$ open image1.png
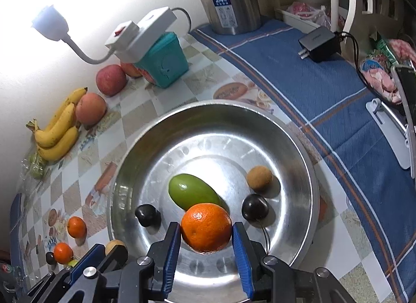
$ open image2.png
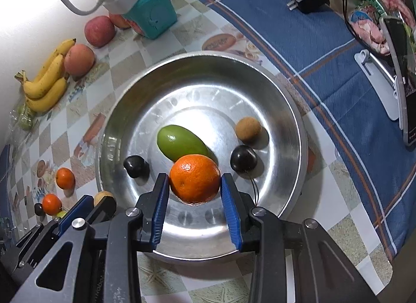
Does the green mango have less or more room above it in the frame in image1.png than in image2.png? more
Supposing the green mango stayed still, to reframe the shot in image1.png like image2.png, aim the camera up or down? down
